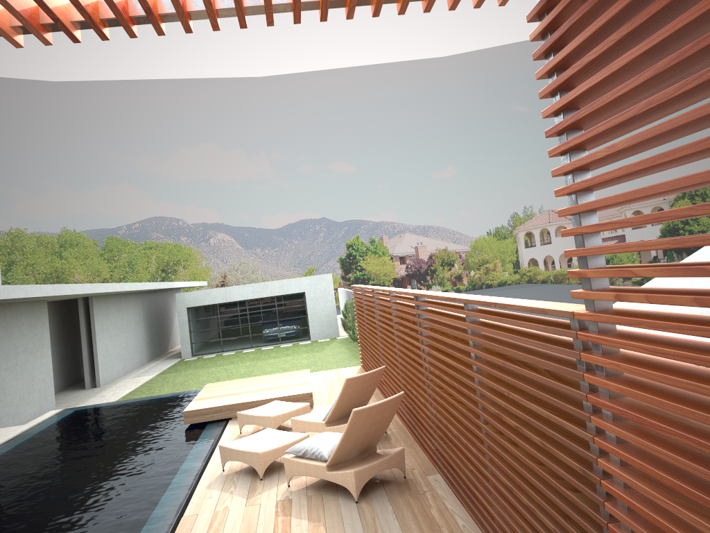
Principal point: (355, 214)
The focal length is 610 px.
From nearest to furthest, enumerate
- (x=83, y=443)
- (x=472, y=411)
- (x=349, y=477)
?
(x=472, y=411) < (x=349, y=477) < (x=83, y=443)

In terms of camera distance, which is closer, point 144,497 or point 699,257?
point 144,497

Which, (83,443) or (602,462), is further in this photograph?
(83,443)

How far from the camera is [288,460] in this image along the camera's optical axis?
238 inches

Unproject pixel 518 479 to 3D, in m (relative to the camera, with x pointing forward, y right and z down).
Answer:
(3.55, 0.95, 1.53)

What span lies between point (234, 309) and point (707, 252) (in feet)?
61.2

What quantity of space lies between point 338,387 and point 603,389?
9.02 meters

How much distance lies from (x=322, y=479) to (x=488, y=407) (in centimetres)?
289

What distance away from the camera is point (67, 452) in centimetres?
877

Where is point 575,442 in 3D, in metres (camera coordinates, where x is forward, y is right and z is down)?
(2.74, 0.99, 1.02)

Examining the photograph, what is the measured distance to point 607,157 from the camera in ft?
7.24

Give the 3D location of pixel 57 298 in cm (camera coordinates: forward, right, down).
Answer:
(1643, -797, 222)

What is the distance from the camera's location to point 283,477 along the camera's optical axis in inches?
251

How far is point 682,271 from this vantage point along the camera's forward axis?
1799 millimetres

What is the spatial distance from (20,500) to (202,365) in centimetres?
1618

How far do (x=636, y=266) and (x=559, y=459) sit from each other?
1.39m

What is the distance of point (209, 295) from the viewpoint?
2651 centimetres

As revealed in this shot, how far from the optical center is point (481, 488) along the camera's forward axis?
4392 mm

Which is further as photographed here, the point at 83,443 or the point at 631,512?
the point at 83,443

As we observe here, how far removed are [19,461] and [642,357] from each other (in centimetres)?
904

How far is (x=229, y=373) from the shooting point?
63.4ft

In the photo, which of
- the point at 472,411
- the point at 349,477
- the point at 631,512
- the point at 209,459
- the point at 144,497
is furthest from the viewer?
the point at 209,459

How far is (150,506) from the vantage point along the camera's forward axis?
6.04 meters
